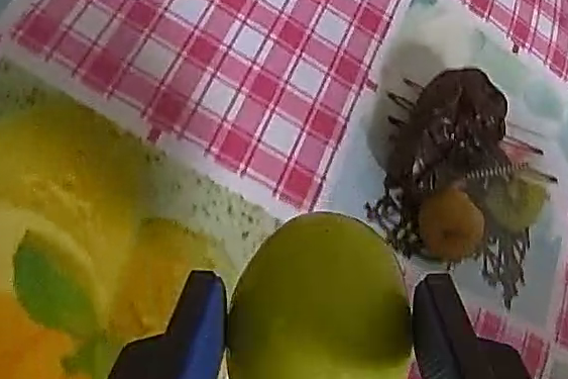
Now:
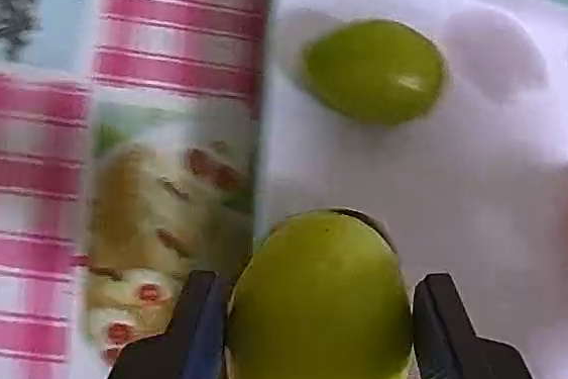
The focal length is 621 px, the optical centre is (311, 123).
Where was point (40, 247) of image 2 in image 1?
out of view
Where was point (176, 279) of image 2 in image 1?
out of view
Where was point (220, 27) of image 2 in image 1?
out of view
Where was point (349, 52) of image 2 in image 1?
out of view
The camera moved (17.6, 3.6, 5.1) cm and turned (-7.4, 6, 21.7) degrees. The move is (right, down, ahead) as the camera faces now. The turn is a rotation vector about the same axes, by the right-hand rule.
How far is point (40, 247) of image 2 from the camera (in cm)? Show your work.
Same point in image 1: out of view, so can't triangulate
Depth by eye: about 18.2 cm
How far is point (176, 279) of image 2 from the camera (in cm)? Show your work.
Same point in image 1: out of view, so can't triangulate
Depth by eye: about 19.5 cm
